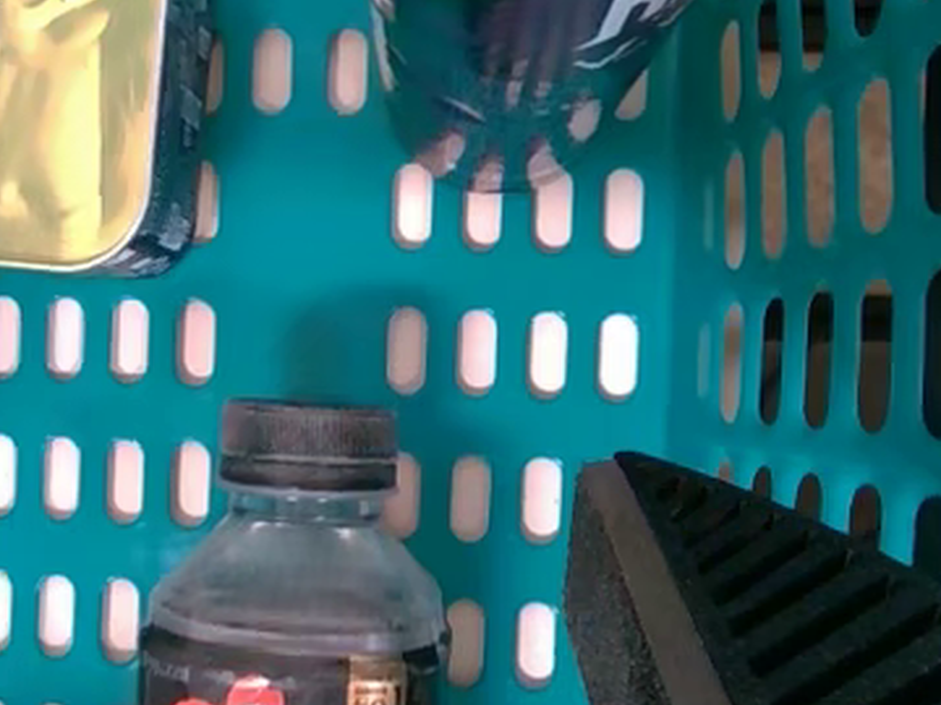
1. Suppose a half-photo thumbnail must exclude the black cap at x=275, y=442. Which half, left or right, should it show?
right
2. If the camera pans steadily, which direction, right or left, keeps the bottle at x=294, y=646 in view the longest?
left
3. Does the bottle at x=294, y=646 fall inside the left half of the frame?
yes
